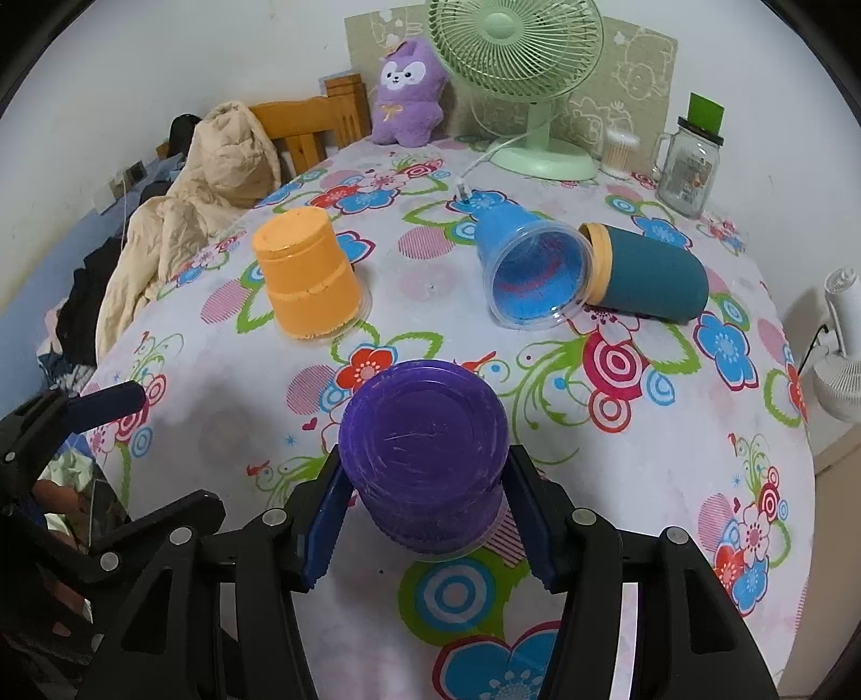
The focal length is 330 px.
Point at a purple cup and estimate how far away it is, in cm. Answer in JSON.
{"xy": [423, 436], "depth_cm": 9.8}
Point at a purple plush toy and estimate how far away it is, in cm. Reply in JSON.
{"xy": [408, 110], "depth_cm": 42.2}
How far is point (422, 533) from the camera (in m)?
0.10
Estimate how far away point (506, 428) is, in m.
0.10
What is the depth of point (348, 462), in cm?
9.4
